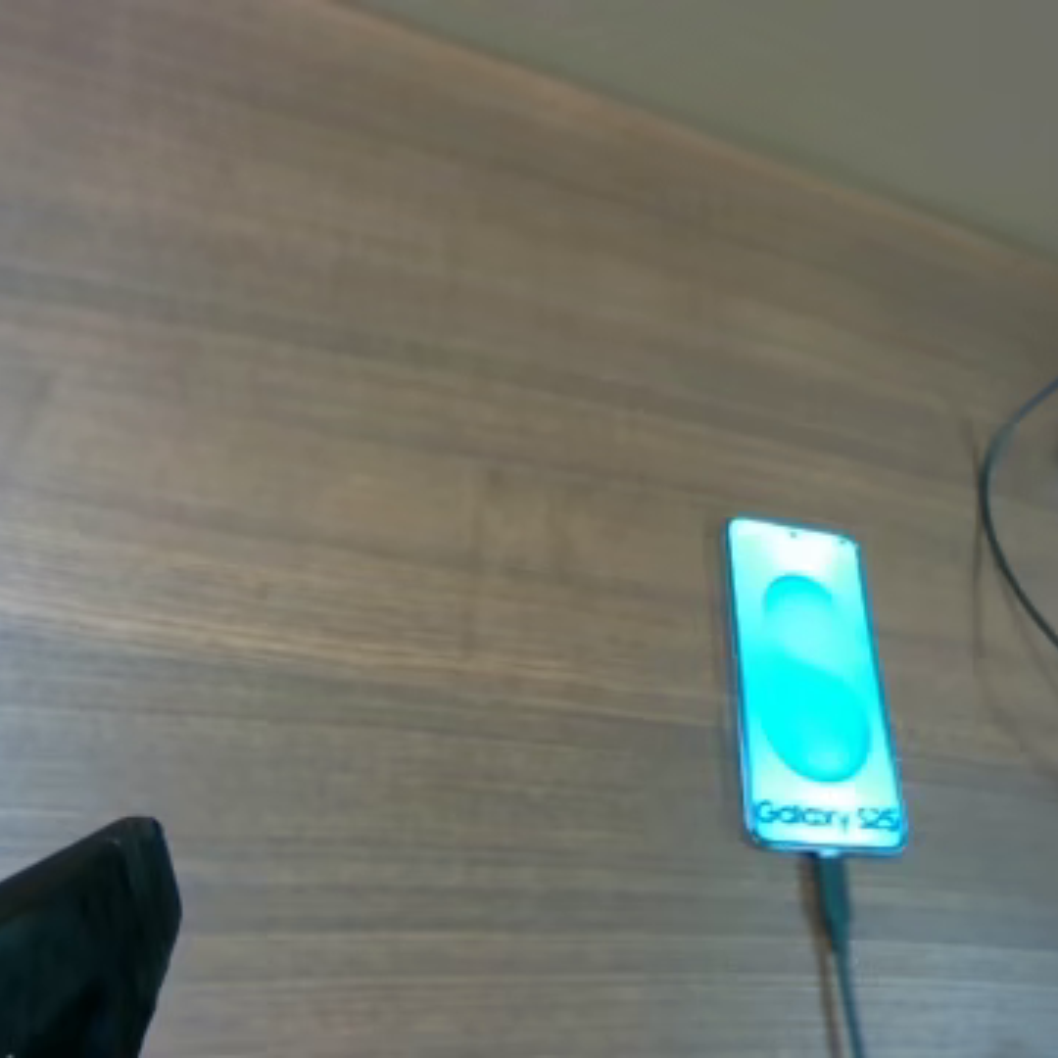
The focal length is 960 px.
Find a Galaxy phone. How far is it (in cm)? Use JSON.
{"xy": [824, 797], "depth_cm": 38.1}
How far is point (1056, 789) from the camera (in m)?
0.442
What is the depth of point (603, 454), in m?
0.436
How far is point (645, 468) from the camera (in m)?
0.440
